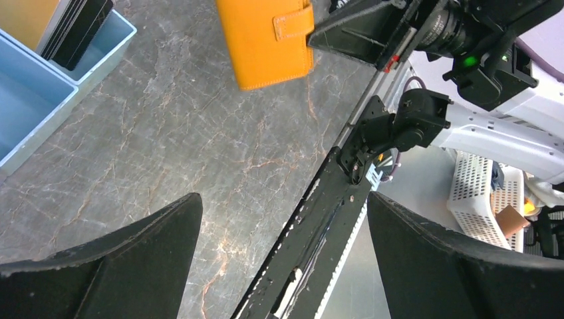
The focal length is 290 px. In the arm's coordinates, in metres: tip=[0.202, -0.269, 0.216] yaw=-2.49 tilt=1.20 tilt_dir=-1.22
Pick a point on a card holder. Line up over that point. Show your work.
Card holder: at (267, 24)
Where the gripper would land: (167, 210)
Offset right in the image ~ 0.029 m
Offset up in the image ~ 0.154 m
Image right, in the arm's axes = (cos(yaw), sin(yaw)) = (cos(-2.49), sin(-2.49)) = (-0.795, -0.606)
Image up, in the arm's axes = (-sin(yaw), cos(yaw)) = (0.606, -0.795)
Move = offset right * image right + offset up * image up = 0.029 * (-0.795, -0.606) + 0.154 * (0.606, -0.795) = (0.070, -0.140) m
Target = tip + move = (0.202, -0.269) + (0.070, -0.140) = (0.272, -0.409) m
Length of the move = sqrt(0.070**2 + (-0.140)**2) = 0.157 m
Lined up to begin with (within 0.02 m)? 0.157 >= 0.02, so no
